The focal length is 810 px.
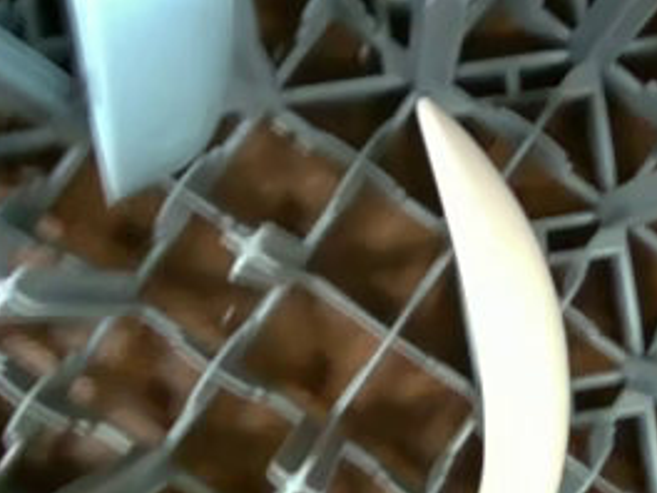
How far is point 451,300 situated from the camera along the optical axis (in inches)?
10.14

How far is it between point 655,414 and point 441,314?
0.256 ft

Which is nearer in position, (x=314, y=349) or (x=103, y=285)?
(x=103, y=285)

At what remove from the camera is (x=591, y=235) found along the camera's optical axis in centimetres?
25.1

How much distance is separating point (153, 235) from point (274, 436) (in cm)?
7.5

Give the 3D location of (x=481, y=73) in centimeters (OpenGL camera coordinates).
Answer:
(4.8, 5.4, -25.2)

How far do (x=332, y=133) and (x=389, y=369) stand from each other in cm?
7.7

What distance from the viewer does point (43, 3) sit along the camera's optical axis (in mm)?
269

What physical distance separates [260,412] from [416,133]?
0.337 ft

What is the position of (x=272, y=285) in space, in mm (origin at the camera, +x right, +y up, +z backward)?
(-16, -13, -263)

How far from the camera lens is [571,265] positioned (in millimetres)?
248

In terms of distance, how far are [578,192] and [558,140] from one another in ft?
0.059

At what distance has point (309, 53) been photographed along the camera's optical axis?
0.851ft

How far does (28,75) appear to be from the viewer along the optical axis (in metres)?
0.221

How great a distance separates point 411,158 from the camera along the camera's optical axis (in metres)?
0.257

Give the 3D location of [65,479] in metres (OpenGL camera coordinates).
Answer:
(-0.082, -0.075, -0.271)

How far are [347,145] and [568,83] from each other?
2.83 inches

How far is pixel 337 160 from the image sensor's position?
26.0 centimetres

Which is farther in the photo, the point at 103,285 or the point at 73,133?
the point at 73,133

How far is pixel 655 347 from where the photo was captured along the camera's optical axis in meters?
0.248

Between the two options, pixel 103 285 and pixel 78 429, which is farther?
pixel 78 429
